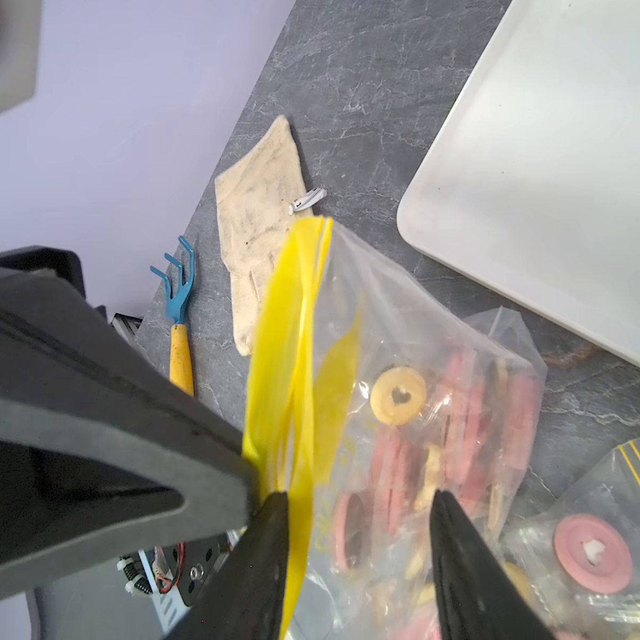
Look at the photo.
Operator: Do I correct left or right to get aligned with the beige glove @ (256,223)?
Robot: Going by the photo, left.
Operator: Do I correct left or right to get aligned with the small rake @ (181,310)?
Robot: Going by the photo, left.
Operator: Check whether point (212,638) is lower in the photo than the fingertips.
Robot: Yes.
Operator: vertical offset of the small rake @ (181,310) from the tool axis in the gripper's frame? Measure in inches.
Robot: It's 4.5 inches down.
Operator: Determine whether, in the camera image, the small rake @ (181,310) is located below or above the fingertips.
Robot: The small rake @ (181,310) appears above the fingertips in the camera image.
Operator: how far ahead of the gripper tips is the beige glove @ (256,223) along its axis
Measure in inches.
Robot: 13.5 inches along the approach axis.
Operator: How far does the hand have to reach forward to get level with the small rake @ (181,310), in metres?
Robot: Roughly 0.344 metres ahead of the tips.
